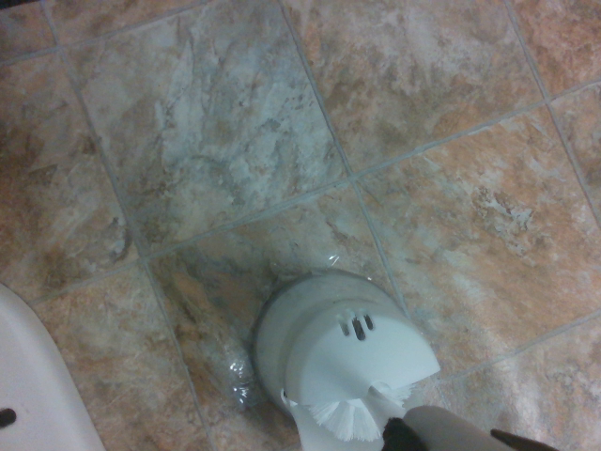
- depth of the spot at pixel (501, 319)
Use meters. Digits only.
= 0.518
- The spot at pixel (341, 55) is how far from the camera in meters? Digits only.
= 0.529
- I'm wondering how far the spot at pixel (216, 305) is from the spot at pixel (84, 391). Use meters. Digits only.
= 0.132
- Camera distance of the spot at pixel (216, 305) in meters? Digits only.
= 0.504
